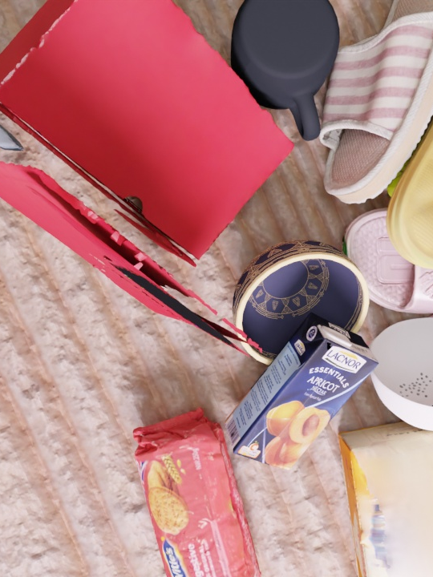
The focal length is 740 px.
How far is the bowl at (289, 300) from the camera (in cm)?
61.7
